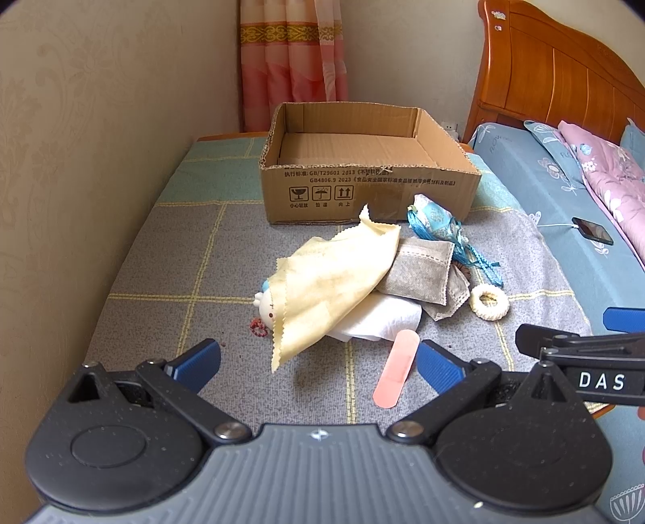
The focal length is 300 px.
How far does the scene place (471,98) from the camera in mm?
1107

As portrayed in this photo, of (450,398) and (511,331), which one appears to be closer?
(450,398)

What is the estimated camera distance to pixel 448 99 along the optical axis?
1.13 meters

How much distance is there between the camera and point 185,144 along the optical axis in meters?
0.48

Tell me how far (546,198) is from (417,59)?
809mm

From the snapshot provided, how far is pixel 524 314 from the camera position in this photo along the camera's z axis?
10.30 inches

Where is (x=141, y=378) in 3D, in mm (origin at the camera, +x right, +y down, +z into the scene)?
(-57, 34, 79)

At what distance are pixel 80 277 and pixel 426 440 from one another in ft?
1.07

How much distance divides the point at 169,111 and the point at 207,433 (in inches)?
19.82

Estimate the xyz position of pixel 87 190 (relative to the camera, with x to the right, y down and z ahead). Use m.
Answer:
(-0.247, -0.086, 0.241)

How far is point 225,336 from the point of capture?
0.816 feet

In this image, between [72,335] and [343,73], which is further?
[343,73]

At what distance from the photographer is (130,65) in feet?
0.86

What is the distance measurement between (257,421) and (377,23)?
52.45 inches

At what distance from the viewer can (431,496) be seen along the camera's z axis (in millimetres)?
39

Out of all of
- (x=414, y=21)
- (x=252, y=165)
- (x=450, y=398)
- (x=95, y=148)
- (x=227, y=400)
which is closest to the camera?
(x=450, y=398)

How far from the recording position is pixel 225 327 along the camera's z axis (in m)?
0.26

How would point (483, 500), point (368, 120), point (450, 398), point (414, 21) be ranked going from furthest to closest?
1. point (414, 21)
2. point (368, 120)
3. point (450, 398)
4. point (483, 500)

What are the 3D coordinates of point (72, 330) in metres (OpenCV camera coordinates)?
(-0.247, 0.059, 0.219)

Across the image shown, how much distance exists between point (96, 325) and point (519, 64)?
4.924 feet

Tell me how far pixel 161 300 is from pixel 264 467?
0.875 feet

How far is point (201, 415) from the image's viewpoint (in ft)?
0.21

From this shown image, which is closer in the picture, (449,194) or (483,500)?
(483,500)
